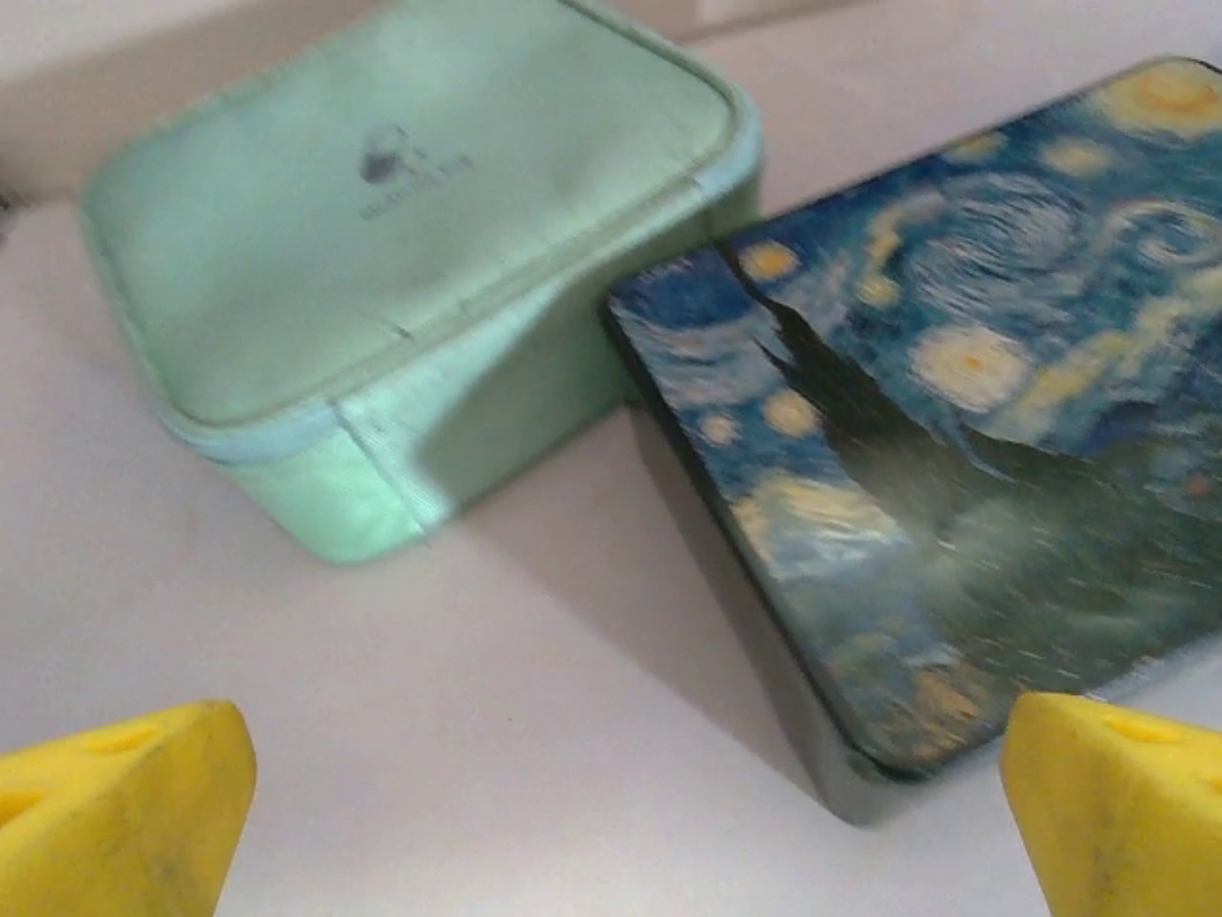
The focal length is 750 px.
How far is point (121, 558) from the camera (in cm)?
33.3
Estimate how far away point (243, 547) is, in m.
0.326
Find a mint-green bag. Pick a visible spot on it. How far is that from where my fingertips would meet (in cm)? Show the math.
Where the fingertips would meet: pixel (624, 736), depth ≈ 9.4 cm
Mint-green bag: pixel (358, 258), depth ≈ 28.1 cm
Ahead = object depth - fingertip depth = 28.1 - 9.4 = 18.7 cm
Right of the fingertips ≈ -9.7 cm
Down from the fingertips ≈ -10.9 cm
Total distance = √(ahead² + right² + down²) = √(18.7² + (-9.7)² + (-10.9)²) = 23.7 cm
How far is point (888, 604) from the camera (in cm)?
18.2
